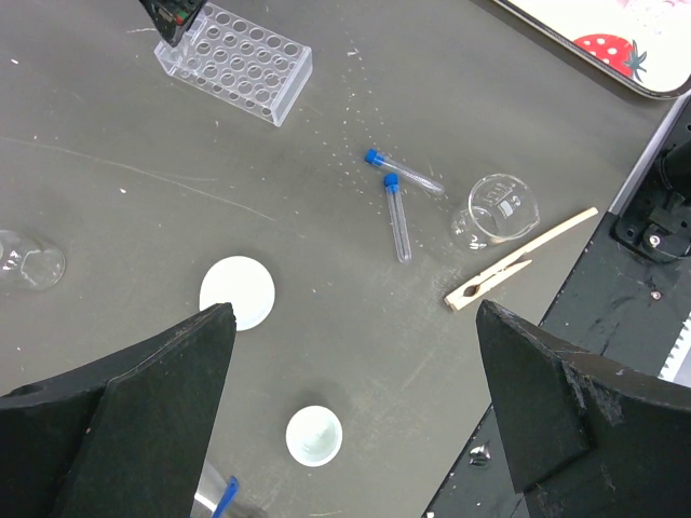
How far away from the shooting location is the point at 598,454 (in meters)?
0.074

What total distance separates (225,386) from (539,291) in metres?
0.307

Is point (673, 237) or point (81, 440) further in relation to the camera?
point (673, 237)

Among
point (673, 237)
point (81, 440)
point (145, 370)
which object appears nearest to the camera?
point (81, 440)

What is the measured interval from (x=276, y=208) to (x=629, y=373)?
35.9cm

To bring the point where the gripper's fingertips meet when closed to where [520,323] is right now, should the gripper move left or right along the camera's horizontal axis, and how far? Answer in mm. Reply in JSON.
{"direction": "right", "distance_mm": 47}

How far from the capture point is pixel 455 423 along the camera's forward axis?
378mm

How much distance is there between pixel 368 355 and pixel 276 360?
84 mm

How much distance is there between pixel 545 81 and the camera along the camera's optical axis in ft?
1.482

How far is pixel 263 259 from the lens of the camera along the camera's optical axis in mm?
401

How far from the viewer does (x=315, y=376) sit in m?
0.382

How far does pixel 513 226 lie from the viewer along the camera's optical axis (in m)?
0.393

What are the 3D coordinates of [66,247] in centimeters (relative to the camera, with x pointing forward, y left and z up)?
(39.6, 27.0, 1.1)

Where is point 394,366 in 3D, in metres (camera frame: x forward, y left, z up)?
(0.386, -0.040, -0.098)

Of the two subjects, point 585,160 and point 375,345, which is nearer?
point 375,345

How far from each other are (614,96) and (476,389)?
13.68 inches

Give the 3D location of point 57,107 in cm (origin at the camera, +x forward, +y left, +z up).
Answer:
(42.3, 29.8, 15.5)

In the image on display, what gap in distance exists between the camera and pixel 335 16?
0.457m

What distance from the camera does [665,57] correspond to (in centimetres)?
45.8

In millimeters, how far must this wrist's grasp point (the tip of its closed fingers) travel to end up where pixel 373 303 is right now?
250

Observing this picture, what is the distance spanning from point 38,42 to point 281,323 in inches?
15.39

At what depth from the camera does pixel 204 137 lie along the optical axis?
0.423 m

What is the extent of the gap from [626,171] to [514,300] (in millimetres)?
188

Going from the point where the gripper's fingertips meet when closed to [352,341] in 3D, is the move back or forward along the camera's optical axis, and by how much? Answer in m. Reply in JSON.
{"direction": "forward", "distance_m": 0.240}

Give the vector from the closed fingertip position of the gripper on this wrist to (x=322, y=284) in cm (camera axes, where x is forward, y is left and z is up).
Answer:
(25.0, 2.8, -0.4)

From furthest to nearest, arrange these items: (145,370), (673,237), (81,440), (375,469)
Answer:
1. (673,237)
2. (375,469)
3. (145,370)
4. (81,440)

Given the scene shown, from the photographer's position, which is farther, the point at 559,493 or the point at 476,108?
the point at 476,108
